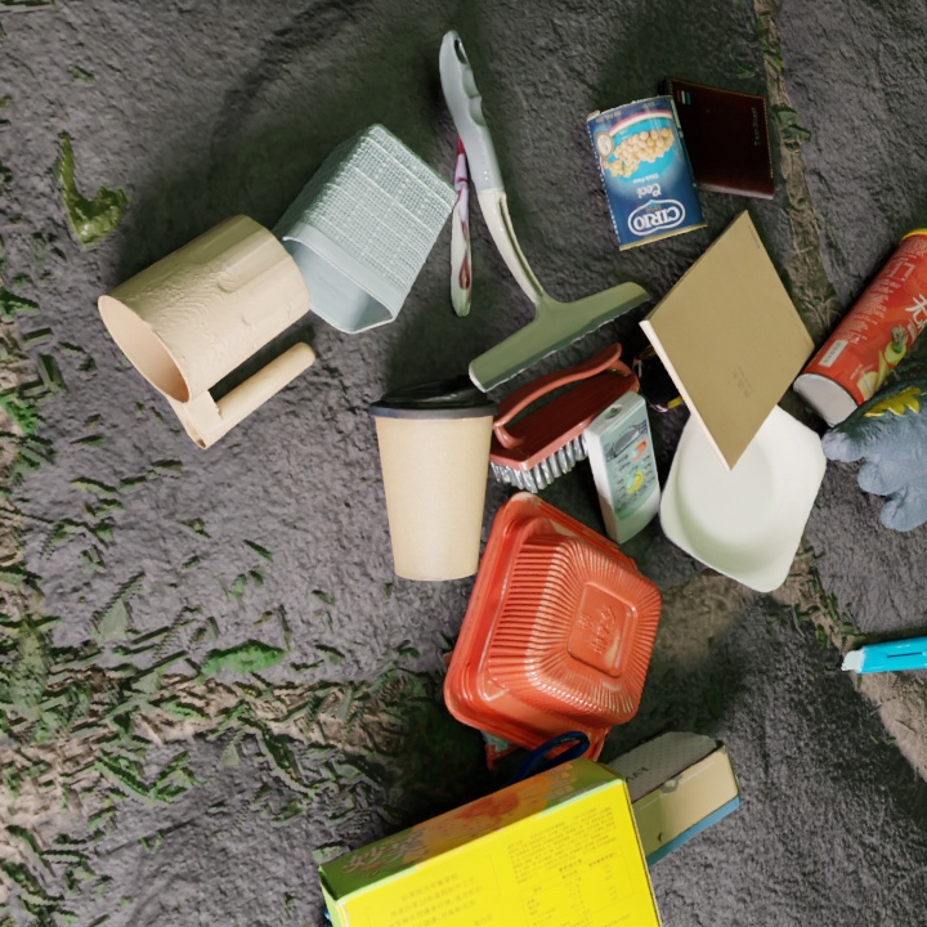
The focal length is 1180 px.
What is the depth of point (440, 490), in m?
0.813
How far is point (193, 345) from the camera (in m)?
0.736
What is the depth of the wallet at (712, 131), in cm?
105.5
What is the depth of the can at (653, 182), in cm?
97.2
